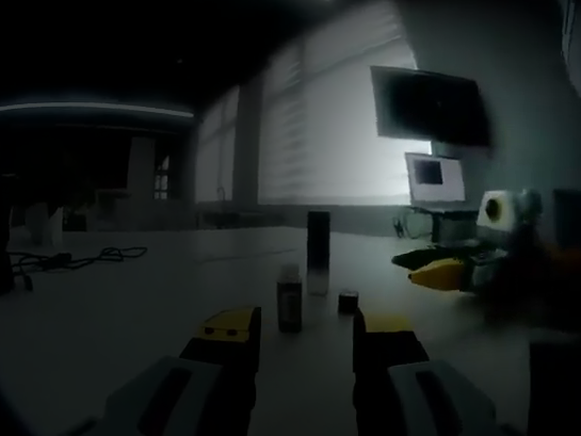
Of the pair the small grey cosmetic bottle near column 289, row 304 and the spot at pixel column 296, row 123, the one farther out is the spot at pixel column 296, row 123.
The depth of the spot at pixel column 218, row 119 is 11 feet.
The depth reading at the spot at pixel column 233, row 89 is 10 feet.
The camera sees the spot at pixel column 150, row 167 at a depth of 14 feet.
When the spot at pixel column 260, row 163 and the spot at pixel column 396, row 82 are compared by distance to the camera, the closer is the spot at pixel column 396, row 82.
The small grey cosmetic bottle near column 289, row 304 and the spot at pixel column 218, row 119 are 12 feet apart.
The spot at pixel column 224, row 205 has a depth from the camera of 10 feet.
